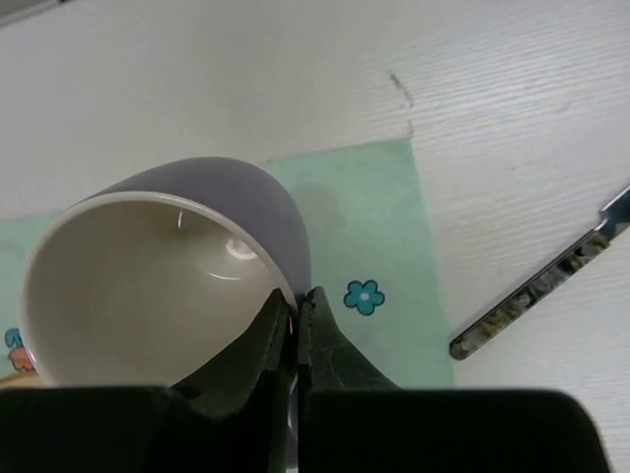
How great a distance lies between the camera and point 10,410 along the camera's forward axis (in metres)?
0.033

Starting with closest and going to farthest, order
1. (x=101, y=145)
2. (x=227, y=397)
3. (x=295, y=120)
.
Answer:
1. (x=227, y=397)
2. (x=295, y=120)
3. (x=101, y=145)

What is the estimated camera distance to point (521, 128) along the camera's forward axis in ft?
0.968

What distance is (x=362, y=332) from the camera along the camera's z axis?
0.330 metres

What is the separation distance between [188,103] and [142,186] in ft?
0.724

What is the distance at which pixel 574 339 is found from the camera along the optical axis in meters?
0.302

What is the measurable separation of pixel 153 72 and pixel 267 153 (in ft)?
0.328

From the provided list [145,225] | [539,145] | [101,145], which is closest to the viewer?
[145,225]

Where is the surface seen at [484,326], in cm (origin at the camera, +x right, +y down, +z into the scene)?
(10.7, 5.7, 31.0)

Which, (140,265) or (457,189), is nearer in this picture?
(140,265)

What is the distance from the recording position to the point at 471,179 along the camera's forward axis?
304 mm

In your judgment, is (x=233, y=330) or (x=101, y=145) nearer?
(x=233, y=330)

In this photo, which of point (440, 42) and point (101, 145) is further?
point (101, 145)

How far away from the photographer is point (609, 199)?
289 mm

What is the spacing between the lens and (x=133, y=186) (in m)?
0.136

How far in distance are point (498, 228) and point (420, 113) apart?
0.283 ft

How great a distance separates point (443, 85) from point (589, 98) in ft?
0.277

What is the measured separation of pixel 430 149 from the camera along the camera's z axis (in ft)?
1.009

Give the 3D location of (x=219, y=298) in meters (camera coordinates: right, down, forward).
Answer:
(-0.038, 0.025, 0.199)

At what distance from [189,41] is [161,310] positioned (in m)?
0.220

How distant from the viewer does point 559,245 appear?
0.298 metres

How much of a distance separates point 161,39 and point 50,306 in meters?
0.248

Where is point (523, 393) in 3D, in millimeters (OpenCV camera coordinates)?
(14, 11, 34)
